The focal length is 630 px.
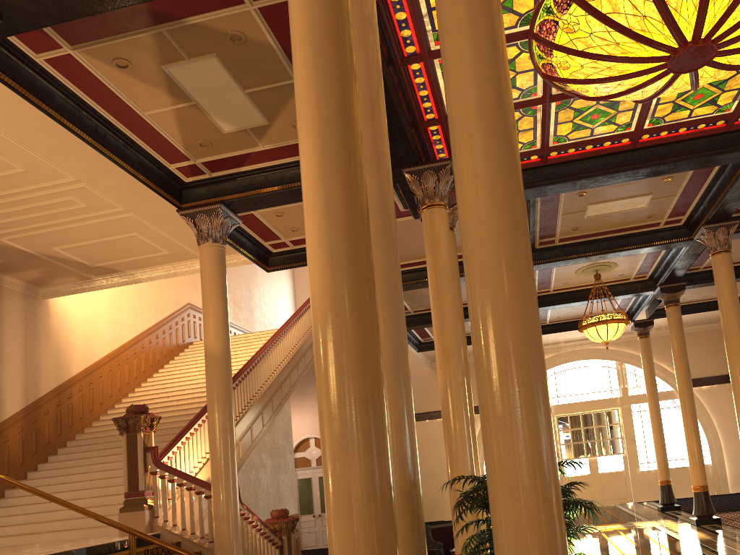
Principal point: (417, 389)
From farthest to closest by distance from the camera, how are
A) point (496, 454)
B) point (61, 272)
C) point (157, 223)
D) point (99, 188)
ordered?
point (61, 272)
point (157, 223)
point (99, 188)
point (496, 454)

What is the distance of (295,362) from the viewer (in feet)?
49.1

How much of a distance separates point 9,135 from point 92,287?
5.28 m

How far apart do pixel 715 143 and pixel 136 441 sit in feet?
29.5

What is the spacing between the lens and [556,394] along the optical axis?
24367mm

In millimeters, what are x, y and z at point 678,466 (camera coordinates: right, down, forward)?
(9659, 2855, 23291)

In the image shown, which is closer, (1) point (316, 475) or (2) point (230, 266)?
(2) point (230, 266)

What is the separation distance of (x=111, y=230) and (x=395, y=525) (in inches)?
357

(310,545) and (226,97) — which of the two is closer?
(226,97)

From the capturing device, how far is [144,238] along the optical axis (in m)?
10.5

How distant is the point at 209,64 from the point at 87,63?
1125mm

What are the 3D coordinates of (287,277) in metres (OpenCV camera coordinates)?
(-5.56, -4.69, 26.23)

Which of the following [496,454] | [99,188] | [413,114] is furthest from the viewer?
[99,188]

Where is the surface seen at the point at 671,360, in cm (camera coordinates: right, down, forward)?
(958, -108, 2390)

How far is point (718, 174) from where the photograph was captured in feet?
33.2

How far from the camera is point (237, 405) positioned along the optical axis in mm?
11718

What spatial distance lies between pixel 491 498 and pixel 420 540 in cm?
100

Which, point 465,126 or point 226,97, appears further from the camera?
point 226,97

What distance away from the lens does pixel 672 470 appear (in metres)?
23.2

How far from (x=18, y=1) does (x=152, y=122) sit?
2.24 m

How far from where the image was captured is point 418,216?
9.81m

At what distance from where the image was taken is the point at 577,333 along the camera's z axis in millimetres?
22801

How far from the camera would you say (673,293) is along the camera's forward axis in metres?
15.5
